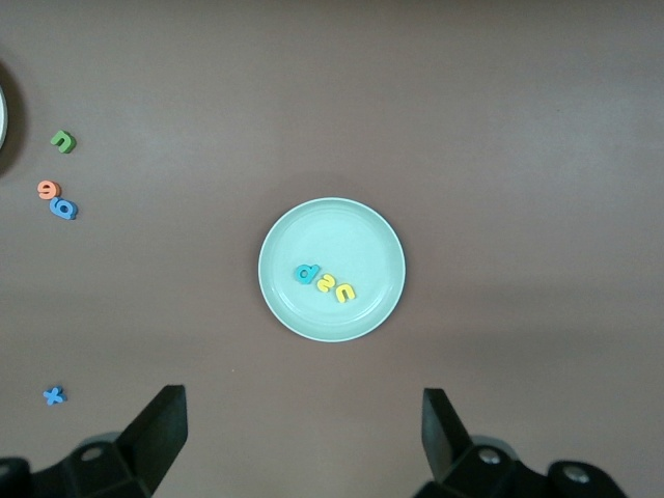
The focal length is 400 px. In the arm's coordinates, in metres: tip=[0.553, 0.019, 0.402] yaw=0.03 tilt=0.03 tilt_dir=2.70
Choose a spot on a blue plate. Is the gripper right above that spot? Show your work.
Blue plate: at (337, 236)
Spot straight below the gripper: (331, 263)
Offset right in the picture: about 0.009 m
Offset up in the picture: about 0.039 m
Picture right, in the arm's axes = (cos(yaw), sin(yaw)) = (cos(0.03), sin(0.03)) = (1.000, 0.030)
Picture up, in the arm's axes = (-sin(yaw), cos(yaw)) = (-0.030, 1.000)
Move = offset right * picture right + offset up * picture up = 0.009 * (1.000, 0.030) + 0.039 * (-0.030, 1.000) = (0.008, 0.039) m
New position = tip + move = (0.553, 0.019) + (0.008, 0.039) = (0.561, 0.058) m
Length of the move = sqrt(0.008^2 + 0.039^2) = 0.040 m
Lined up (within 0.02 m)? 0.040 >= 0.02, so no
